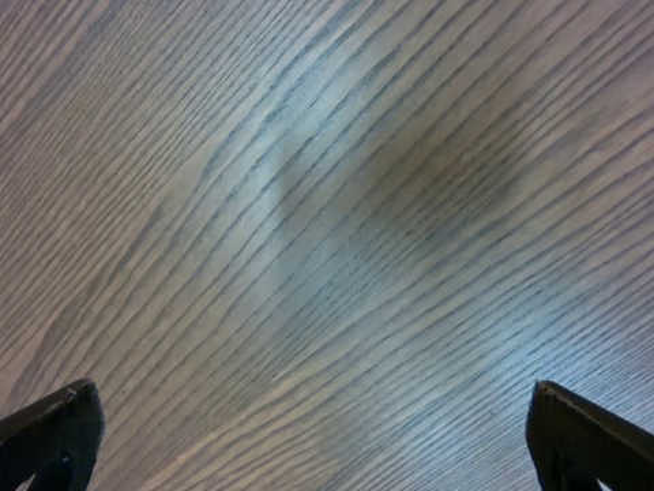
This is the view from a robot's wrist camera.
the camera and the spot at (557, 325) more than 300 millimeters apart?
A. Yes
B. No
B
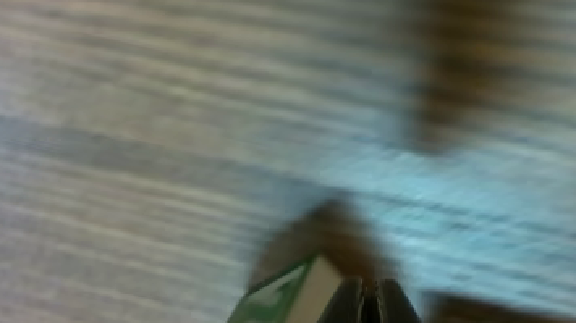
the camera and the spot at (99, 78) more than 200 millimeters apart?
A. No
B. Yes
A
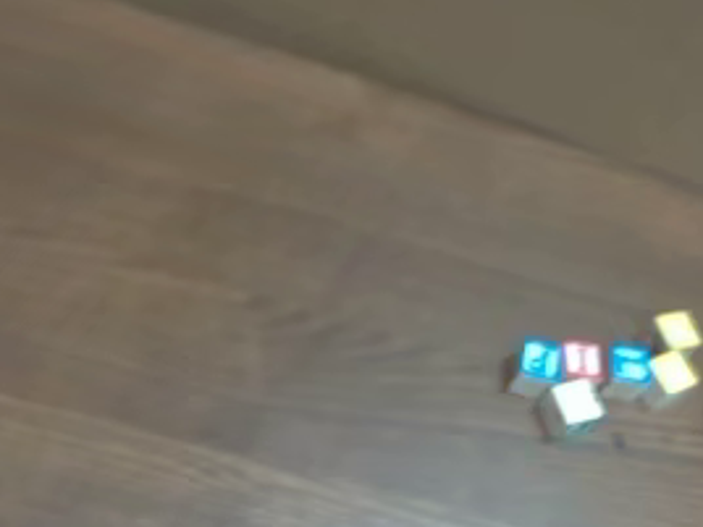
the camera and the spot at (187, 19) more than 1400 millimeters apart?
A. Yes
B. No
B
